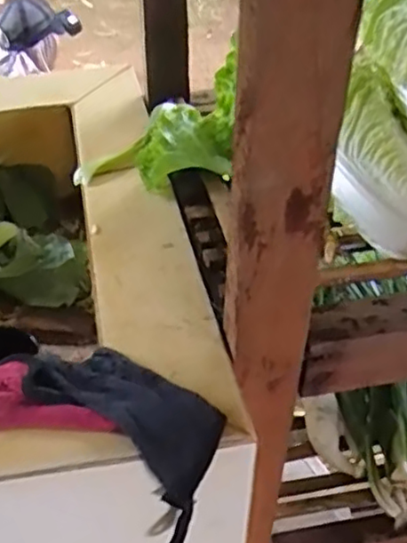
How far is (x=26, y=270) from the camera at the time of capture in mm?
746

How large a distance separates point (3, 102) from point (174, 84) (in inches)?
8.96

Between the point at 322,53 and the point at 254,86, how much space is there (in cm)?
3.8

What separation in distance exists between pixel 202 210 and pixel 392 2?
236 millimetres

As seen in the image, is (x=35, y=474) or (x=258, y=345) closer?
(x=35, y=474)

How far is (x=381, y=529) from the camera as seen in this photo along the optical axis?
743mm

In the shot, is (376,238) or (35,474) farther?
(376,238)

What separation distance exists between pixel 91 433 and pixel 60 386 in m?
0.05

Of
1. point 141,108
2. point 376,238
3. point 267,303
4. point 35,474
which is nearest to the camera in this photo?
point 35,474

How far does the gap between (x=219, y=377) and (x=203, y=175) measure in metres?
0.25

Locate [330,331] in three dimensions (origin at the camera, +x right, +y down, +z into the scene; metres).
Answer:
(0.099, 0.048, 0.516)

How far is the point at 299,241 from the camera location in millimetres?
438

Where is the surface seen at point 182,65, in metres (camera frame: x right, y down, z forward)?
(-0.028, -0.250, 0.824)

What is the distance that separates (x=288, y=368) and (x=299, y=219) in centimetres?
14.1

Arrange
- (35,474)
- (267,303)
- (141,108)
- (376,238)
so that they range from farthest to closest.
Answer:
(141,108), (376,238), (267,303), (35,474)

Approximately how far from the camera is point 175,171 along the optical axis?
2.191 feet

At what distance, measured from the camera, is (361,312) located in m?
0.53

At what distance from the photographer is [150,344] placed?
51.2 centimetres

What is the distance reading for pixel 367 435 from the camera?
0.80 m

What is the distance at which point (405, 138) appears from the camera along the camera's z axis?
582mm

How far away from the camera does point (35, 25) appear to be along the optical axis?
1718mm

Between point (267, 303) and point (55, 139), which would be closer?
point (267, 303)

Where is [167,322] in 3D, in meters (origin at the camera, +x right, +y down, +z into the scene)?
(-0.031, 0.043, 0.533)
